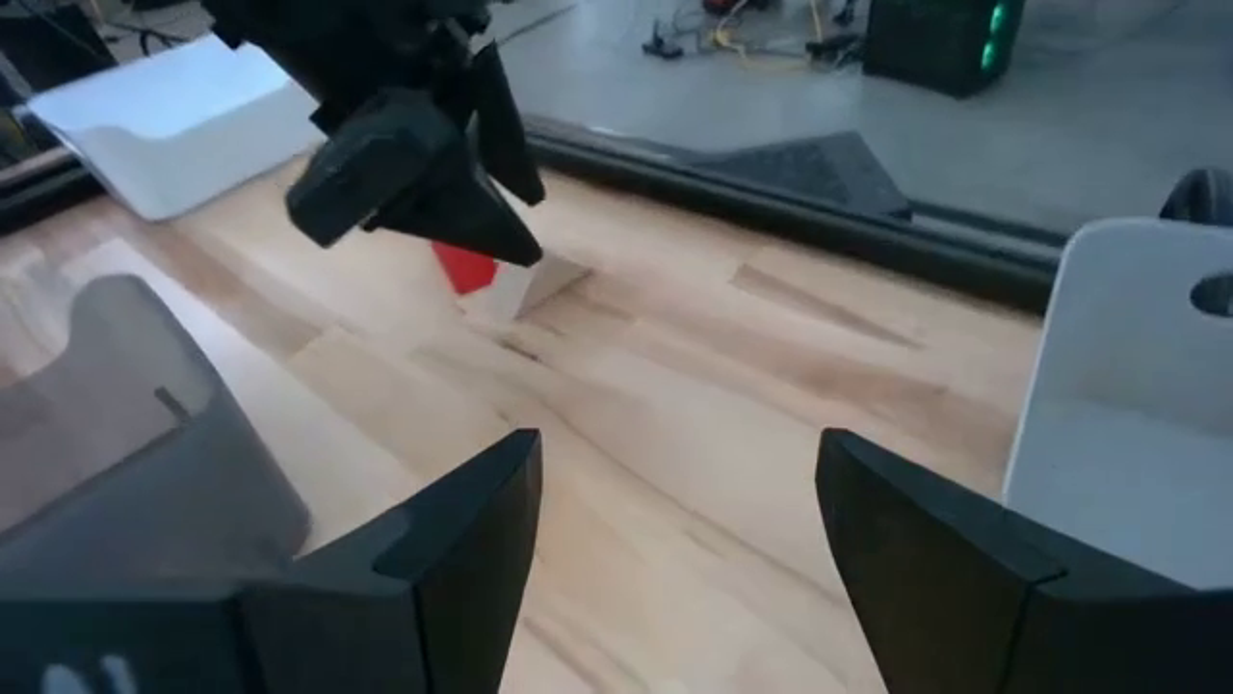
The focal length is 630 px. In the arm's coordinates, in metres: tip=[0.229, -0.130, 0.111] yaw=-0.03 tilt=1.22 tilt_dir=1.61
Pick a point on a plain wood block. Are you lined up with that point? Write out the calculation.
Plain wood block: pixel (515, 290)
Where the gripper would land if lowered vertically: below the picture
Gap right in the picture ≈ -0.098 m
Gap up in the picture ≈ 0.225 m
Picture right, in the arm's axes = (cos(yaw), sin(yaw)) = (cos(-0.03), sin(-0.03)) = (1.000, -0.030)
Picture up, in the arm's axes = (-sin(yaw), cos(yaw)) = (0.030, 1.000)
Move = gap right × picture right + gap up × picture up = -0.098 × (1.000, -0.030) + 0.225 × (0.030, 1.000) = (-0.091, 0.228) m
Goal = tip + move = (0.229, -0.130) + (-0.091, 0.228) = (0.138, 0.098) m
Distance to move = √((-0.091)² + 0.228²) = 0.245 m
Lined up (within 0.02 m)? 0.245 ≥ 0.02, so no
